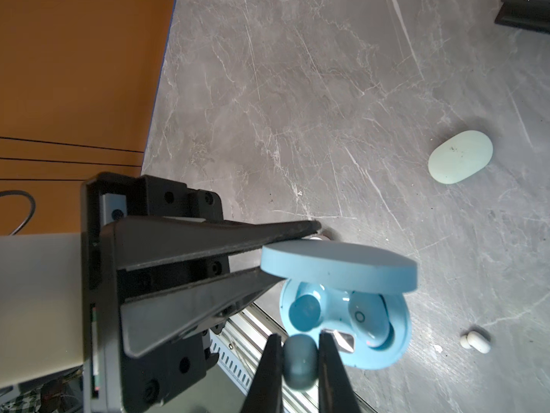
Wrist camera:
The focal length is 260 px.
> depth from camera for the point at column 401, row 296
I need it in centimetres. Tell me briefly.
About 10.3 centimeters.
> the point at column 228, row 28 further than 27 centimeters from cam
yes
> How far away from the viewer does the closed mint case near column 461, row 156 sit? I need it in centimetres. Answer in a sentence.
It's 23.9 centimeters away.
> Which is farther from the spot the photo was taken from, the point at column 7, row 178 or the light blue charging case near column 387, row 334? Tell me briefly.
Farther: the point at column 7, row 178
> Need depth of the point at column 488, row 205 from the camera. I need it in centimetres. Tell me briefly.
Roughly 24.9 centimeters.
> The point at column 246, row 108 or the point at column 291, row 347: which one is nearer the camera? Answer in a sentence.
It looks like the point at column 291, row 347 is nearer.
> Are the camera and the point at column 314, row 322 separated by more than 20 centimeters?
no
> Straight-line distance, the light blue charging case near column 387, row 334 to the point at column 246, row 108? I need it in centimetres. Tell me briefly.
Roughly 39.6 centimeters in a straight line.
